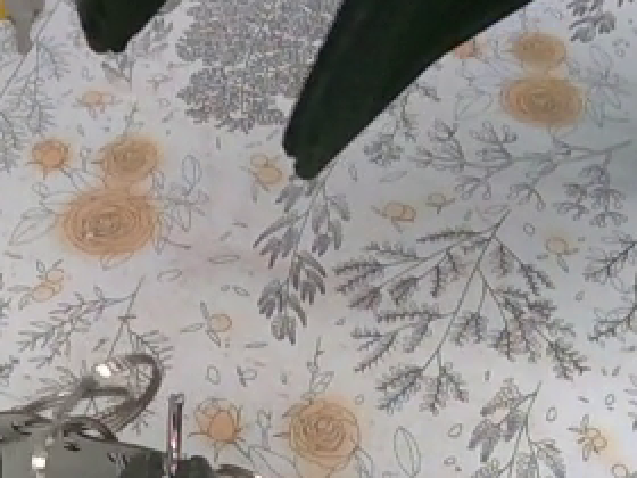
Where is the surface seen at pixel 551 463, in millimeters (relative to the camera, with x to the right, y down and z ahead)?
(82, 80, 321)

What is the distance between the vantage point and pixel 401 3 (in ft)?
0.38

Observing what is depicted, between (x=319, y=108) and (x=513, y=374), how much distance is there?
0.25m

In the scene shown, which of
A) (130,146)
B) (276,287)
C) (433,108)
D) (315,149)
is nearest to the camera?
(315,149)

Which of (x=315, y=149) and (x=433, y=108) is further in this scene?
(x=433, y=108)

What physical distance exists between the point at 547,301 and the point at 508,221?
4.5 centimetres

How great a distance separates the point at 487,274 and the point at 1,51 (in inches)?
11.15

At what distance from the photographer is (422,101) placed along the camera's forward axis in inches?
18.03

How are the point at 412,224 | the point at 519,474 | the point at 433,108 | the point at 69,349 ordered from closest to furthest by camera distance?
the point at 519,474
the point at 69,349
the point at 412,224
the point at 433,108

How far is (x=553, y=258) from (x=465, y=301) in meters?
0.05

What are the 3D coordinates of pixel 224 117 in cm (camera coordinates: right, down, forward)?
(-4.7, -5.9, 44.3)

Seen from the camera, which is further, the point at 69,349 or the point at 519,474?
the point at 69,349

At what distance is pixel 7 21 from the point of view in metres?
0.49

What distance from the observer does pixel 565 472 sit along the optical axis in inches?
12.56

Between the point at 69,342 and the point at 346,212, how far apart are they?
13.6 centimetres

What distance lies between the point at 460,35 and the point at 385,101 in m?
0.02

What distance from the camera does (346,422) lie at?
12.89 inches

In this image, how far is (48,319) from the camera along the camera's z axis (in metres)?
0.35

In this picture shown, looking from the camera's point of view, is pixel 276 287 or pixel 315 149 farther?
pixel 276 287

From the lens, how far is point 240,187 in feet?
1.35

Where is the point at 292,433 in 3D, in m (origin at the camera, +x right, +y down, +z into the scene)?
(-0.010, 0.072, 0.323)

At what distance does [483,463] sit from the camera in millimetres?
320

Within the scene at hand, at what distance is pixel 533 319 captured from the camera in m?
0.37
